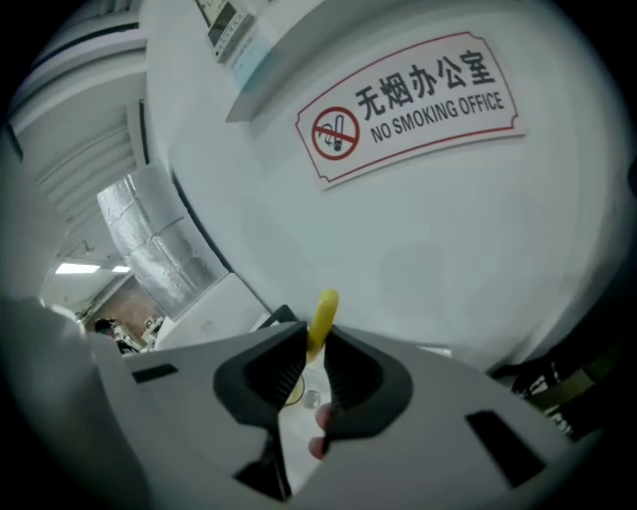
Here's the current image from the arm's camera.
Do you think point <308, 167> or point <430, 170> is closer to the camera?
point <430, 170>

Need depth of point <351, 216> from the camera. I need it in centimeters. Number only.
21.2

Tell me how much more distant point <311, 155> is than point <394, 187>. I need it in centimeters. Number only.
3.1

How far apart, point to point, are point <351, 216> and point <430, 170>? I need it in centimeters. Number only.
11.6

